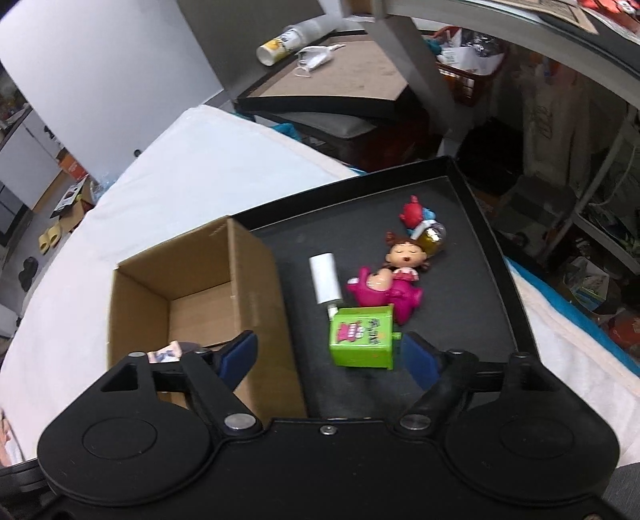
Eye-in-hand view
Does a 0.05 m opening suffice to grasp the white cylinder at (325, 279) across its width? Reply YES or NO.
YES
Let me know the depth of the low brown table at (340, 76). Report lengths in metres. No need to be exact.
0.52 m
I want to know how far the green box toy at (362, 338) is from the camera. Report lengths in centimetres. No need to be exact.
22 cm
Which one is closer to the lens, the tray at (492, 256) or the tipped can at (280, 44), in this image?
The tray
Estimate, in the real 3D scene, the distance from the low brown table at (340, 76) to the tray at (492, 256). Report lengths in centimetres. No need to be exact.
47 cm
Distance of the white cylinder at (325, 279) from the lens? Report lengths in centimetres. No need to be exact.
26 cm
